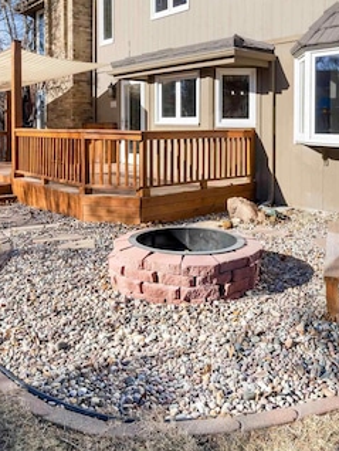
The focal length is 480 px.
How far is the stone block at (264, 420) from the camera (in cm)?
255.3
